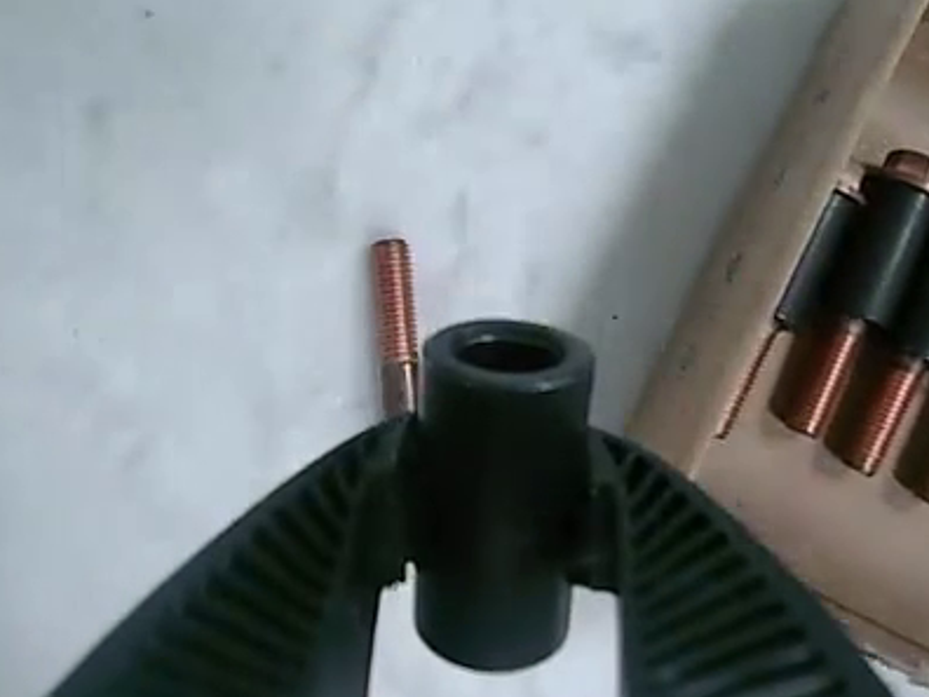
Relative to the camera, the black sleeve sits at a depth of 0.121 m.
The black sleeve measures 0.021 m across.
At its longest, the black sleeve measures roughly 0.042 m.
